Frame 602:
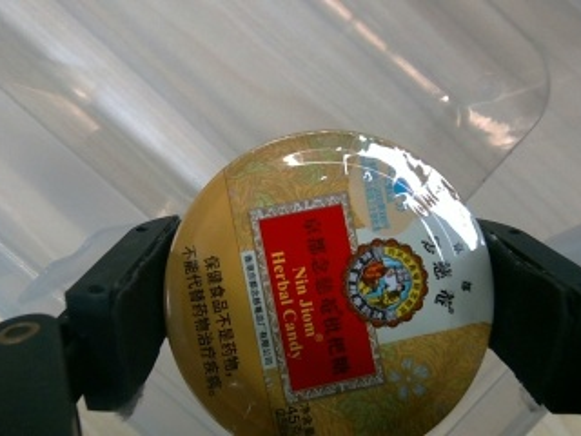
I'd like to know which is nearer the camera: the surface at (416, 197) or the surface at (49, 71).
the surface at (416, 197)
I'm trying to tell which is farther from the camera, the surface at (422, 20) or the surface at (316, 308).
the surface at (422, 20)
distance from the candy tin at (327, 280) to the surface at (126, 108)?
15.1 cm
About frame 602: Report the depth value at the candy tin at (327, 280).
7.1 cm
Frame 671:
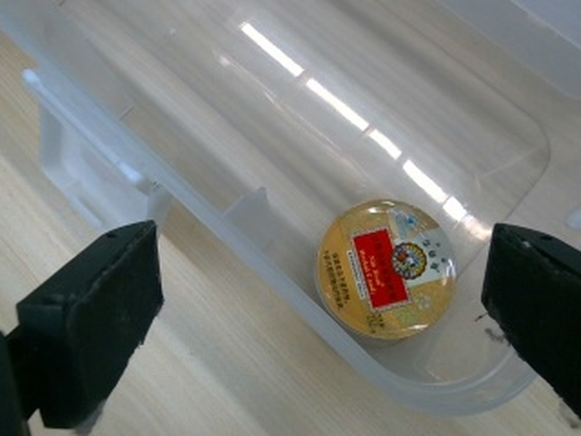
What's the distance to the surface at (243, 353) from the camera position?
21.3 cm
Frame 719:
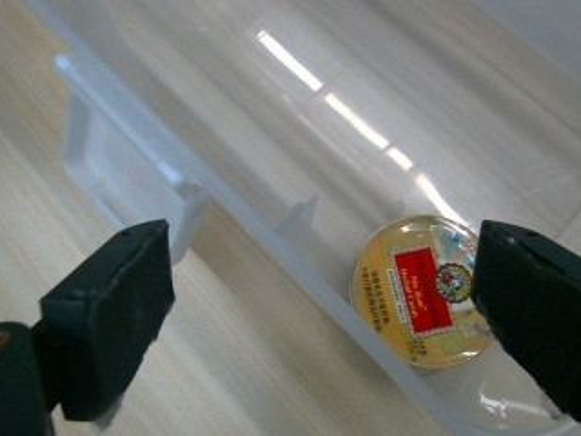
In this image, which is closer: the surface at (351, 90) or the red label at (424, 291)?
the red label at (424, 291)
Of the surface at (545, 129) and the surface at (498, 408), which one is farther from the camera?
the surface at (545, 129)
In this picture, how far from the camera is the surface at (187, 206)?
12.8 cm
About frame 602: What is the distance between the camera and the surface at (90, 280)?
6.5 cm
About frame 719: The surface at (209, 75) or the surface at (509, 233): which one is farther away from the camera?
the surface at (209, 75)
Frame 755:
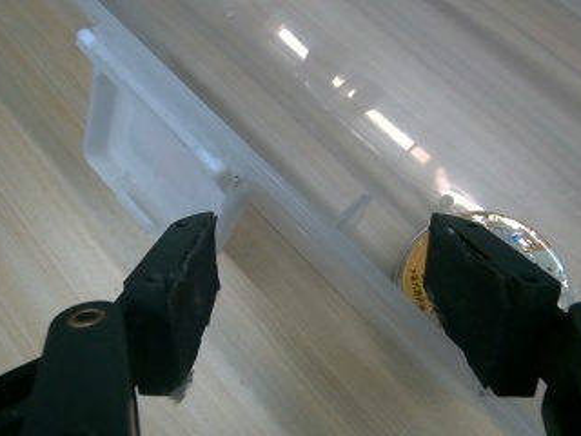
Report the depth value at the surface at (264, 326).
18.7 cm
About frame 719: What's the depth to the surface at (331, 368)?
19.7 cm
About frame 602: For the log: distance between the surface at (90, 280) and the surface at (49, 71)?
15.9 cm
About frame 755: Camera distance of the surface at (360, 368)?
18.1 cm
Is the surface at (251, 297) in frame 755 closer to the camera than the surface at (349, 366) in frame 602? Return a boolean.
false
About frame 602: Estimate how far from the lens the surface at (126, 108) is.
18.1 cm
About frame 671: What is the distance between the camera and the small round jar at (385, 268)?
19.5 cm
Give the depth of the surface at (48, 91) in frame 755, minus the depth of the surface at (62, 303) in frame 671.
15.9 cm
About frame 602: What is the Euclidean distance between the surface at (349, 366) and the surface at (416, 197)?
3.3 cm
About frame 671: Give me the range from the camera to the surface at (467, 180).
23.3 cm
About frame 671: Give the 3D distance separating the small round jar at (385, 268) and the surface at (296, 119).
10.7 cm
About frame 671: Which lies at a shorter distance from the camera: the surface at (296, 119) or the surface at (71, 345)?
the surface at (71, 345)
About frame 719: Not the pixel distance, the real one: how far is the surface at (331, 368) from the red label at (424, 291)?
6.0 cm
